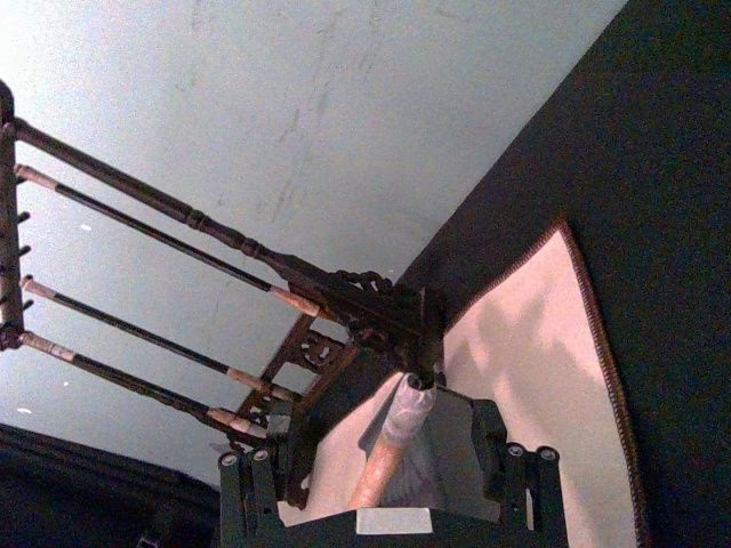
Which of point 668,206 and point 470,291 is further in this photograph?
point 470,291

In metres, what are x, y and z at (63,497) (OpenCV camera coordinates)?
(-0.636, 0.474, 0.946)

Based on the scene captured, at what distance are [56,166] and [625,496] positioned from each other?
0.584m

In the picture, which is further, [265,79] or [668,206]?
[265,79]

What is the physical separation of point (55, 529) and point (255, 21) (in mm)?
1054

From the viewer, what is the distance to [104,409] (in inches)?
34.21

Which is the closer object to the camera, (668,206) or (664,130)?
(668,206)

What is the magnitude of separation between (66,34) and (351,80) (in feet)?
0.840

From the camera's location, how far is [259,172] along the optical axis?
466 mm

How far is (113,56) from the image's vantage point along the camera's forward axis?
0.402 metres

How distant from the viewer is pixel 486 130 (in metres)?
0.403

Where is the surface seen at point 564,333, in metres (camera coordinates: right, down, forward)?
(0.102, 0.030, 0.226)

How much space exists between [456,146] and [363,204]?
11.3 cm

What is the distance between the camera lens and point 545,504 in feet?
0.401

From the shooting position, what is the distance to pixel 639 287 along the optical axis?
0.653ft

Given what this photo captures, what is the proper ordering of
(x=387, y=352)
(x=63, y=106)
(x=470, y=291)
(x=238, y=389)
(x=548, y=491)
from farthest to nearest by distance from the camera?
(x=238, y=389), (x=63, y=106), (x=470, y=291), (x=387, y=352), (x=548, y=491)

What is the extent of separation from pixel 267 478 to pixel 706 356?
156mm

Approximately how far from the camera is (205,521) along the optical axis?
1009 millimetres

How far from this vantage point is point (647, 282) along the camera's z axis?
196 mm

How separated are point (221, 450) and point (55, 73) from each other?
74.8cm

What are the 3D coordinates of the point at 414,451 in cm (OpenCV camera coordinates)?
(2.5, 8.5, 21.5)

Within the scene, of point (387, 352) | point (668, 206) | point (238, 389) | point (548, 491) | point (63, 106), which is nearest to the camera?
point (548, 491)

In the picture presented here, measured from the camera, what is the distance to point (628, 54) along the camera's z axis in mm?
288
